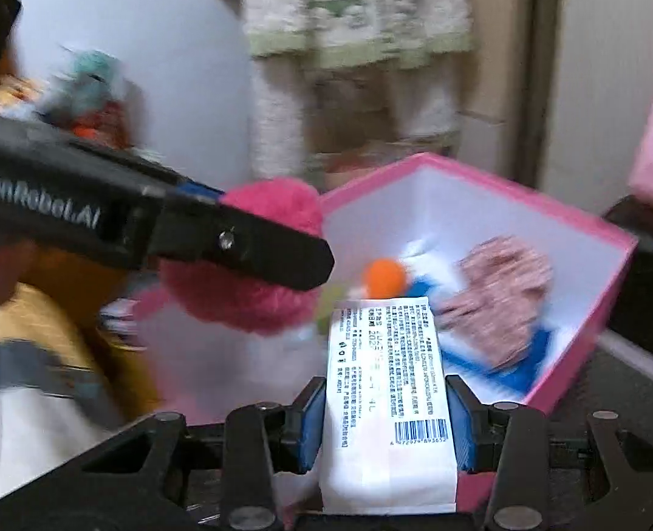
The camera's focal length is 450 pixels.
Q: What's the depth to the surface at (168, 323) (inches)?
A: Approximately 10.9 inches
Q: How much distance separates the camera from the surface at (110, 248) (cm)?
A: Approximately 9.0 centimeters
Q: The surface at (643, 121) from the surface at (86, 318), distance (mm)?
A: Approximately 1416 millimeters
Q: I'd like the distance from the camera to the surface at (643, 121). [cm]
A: Approximately 76.3 centimeters
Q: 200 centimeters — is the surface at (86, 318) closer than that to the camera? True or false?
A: True
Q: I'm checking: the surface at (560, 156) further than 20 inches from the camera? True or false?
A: True
